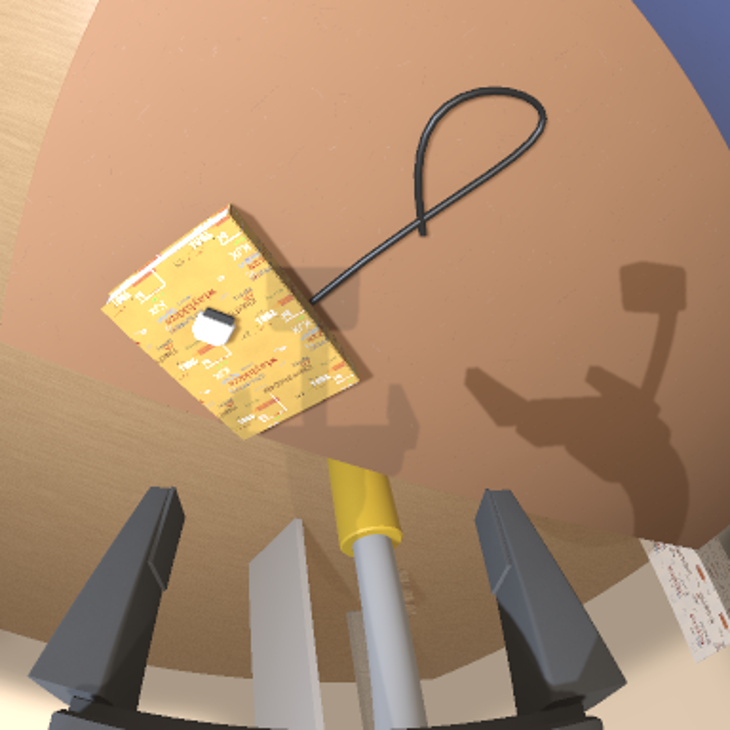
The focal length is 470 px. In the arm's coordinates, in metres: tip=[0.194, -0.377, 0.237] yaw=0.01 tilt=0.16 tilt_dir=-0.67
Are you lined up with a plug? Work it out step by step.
Plug: at (213, 327)
Going straight down, the gripper lands at: (288, 204)
Gap right in the image ≈ -0.063 m
Gap up in the image ≈ -0.082 m
Image right, in the arm's axes = (cos(yaw), sin(yaw)) = (cos(0.01), sin(0.01)) = (1.000, 0.010)
Image up, in the arm's axes = (-sin(yaw), cos(yaw)) = (-0.010, 1.000)
Move = gap right · image right + gap up · image up = -0.063 · (1.000, 0.010) + (-0.082) · (-0.010, 1.000) = (-0.062, -0.083) m
New position = tip + move = (0.194, -0.377) + (-0.062, -0.083) = (0.132, -0.460) m
Distance to move = √((-0.062)² + (-0.083)²) = 0.104 m
Lined up (within 0.02 m)? 0.104 ≥ 0.02, so no
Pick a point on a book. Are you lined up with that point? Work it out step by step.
Book: at (263, 343)
Going straight down, the gripper lands at: (288, 204)
Gap right in the image ≈ -0.026 m
Gap up in the image ≈ -0.107 m
Image right, in the arm's axes = (cos(yaw), sin(yaw)) = (cos(0.01), sin(0.01)) = (1.000, 0.010)
Image up, in the arm's axes = (-sin(yaw), cos(yaw)) = (-0.010, 1.000)
Move = gap right · image right + gap up · image up = -0.026 · (1.000, 0.010) + (-0.107) · (-0.010, 1.000) = (-0.025, -0.107) m
New position = tip + move = (0.194, -0.377) + (-0.025, -0.107) = (0.169, -0.484) m
Distance to move = √((-0.025)² + (-0.107)²) = 0.110 m
Lined up (within 0.02 m)? 0.110 ≥ 0.02, so no
